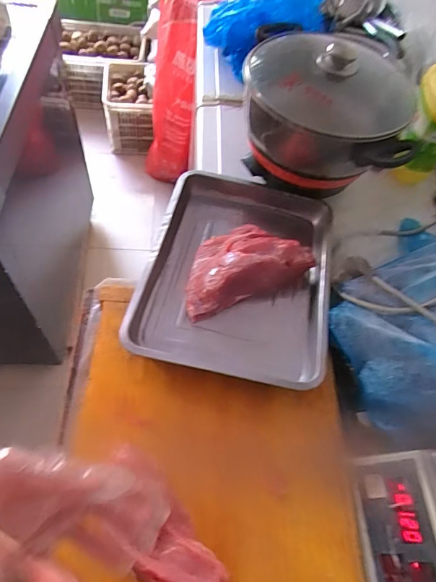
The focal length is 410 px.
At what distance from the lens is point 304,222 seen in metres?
0.77

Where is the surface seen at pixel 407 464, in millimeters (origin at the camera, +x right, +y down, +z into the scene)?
(236, 217, 507)

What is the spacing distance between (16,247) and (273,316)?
5.022 ft

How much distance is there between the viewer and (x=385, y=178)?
2.773ft

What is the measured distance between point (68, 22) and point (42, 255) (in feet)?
4.66

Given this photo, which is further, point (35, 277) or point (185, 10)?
point (35, 277)

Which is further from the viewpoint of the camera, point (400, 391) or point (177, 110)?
point (177, 110)

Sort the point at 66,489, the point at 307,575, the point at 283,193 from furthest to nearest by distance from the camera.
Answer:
the point at 283,193 → the point at 307,575 → the point at 66,489

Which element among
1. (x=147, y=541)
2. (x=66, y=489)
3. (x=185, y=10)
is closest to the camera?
(x=66, y=489)

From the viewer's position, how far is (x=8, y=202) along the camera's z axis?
1.81 meters

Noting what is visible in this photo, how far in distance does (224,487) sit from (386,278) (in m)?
0.37

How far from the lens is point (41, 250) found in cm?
182.8

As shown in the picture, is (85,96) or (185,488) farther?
(85,96)

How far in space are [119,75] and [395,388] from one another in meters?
2.14

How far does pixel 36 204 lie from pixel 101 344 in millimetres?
1462

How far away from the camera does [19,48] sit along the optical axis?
118.7 centimetres

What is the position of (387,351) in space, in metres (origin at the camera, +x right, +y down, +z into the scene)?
(0.232, 0.082, 0.556)

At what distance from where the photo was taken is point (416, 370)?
53.1cm

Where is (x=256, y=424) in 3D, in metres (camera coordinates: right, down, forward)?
(0.053, 0.183, 0.555)

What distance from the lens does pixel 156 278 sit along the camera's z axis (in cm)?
63.4

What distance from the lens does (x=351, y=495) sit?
1.708ft

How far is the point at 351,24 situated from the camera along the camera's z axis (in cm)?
105.7

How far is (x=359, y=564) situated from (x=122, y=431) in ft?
1.09
